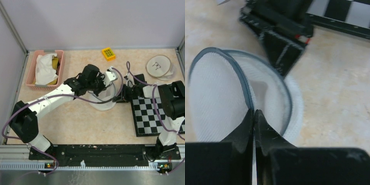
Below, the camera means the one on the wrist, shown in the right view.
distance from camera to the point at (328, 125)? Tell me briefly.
It's about 11.9 inches away.
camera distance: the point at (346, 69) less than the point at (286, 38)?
no
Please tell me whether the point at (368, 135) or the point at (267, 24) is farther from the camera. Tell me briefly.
The point at (368, 135), I'd say.
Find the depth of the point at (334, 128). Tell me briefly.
Approximately 11.9 inches.
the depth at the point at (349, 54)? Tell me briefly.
Approximately 12.0 inches.
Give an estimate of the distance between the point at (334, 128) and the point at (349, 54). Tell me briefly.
Somewhere around 5.1 inches.
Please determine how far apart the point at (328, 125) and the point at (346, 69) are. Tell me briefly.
My estimate is 4.0 inches.
